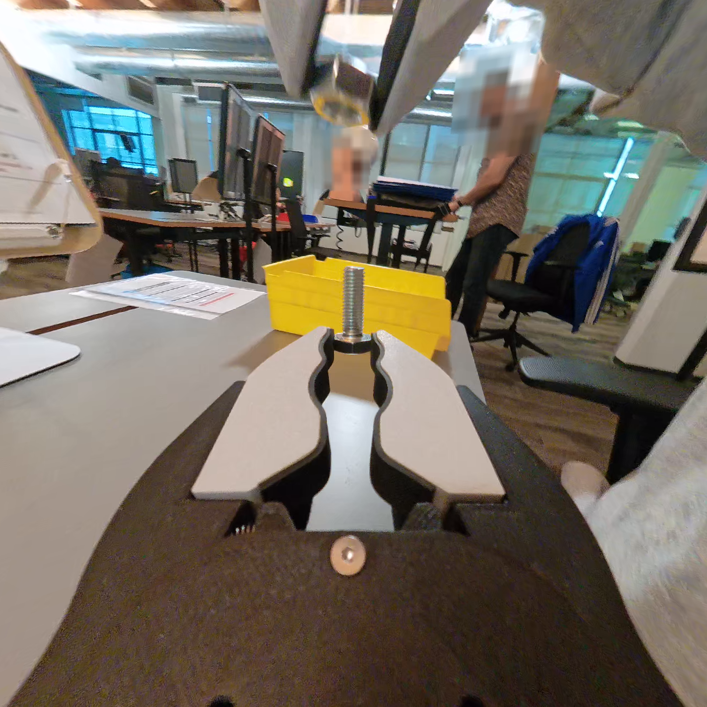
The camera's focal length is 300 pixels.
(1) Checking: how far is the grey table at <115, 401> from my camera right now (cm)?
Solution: roughly 28.9 centimeters
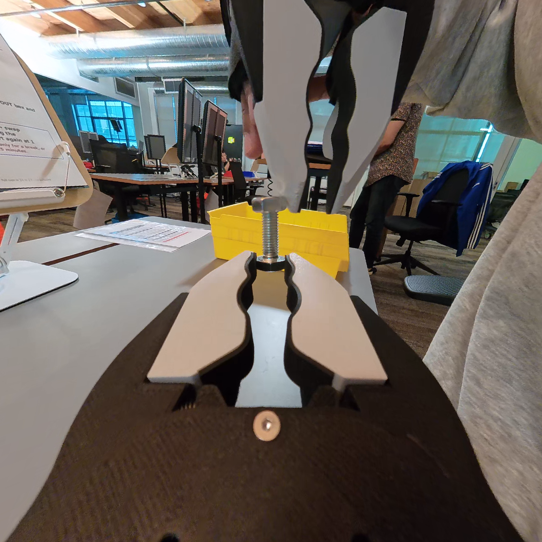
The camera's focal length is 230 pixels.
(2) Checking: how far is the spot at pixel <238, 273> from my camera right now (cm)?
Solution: roughly 10.7 centimeters
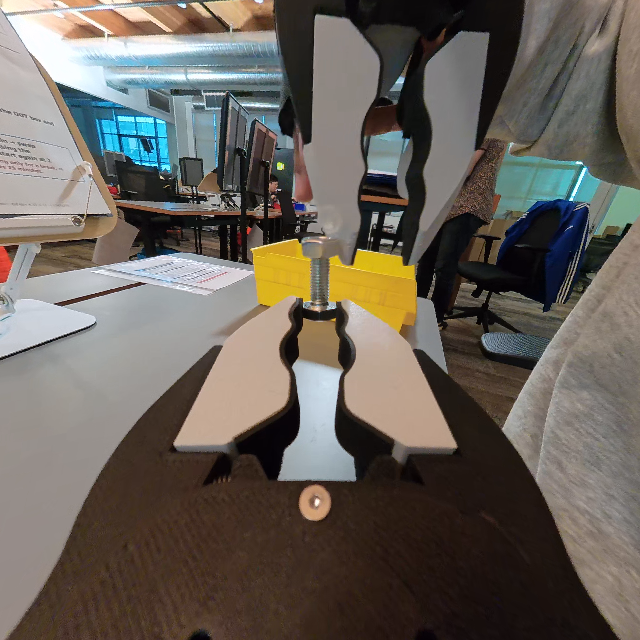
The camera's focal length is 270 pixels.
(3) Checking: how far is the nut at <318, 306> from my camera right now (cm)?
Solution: roughly 13.0 centimeters
